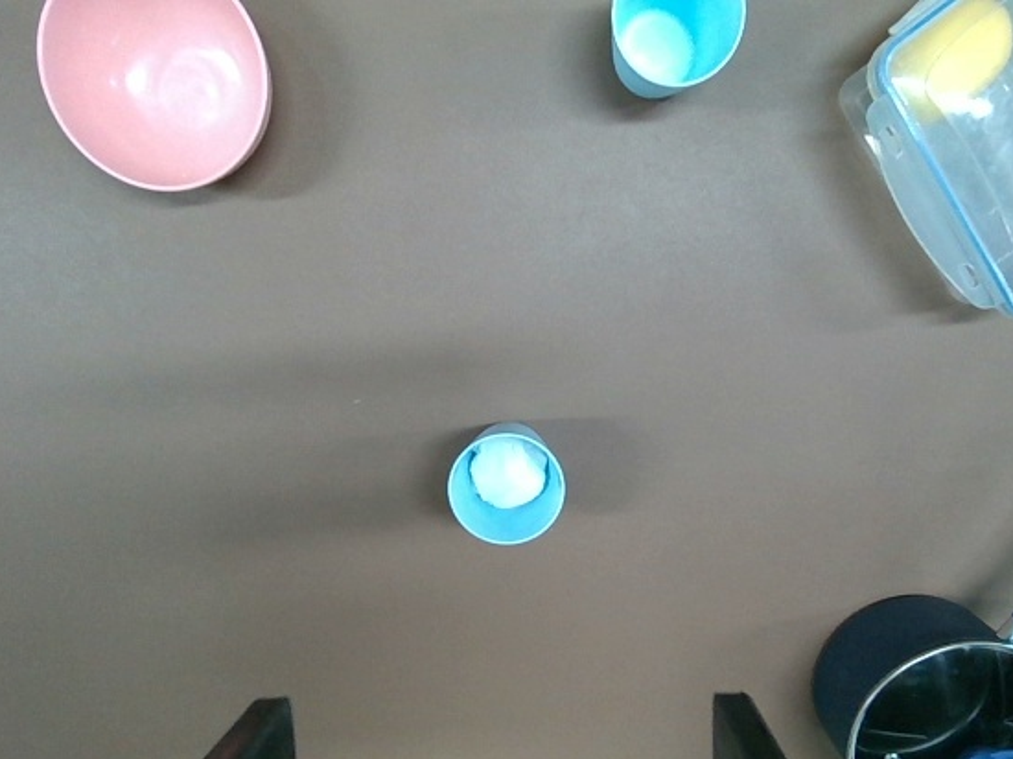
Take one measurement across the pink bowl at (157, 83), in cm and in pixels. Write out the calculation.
Physical size: about 13.2 cm
Edges: (46, 95), (269, 95)
Size in the image = 269 - 46 = 223 px
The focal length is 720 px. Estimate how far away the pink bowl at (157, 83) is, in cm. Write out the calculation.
Depth = focal length * physical size / size in the image = 720 * 13.2 / 223 = 42.6 cm
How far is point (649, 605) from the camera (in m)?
0.581
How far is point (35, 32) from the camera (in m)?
0.466
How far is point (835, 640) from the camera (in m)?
0.585
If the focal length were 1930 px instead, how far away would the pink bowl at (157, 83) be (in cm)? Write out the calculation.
Depth = focal length * physical size / size in the image = 1930 * 13.2 / 223 = 114.2 cm
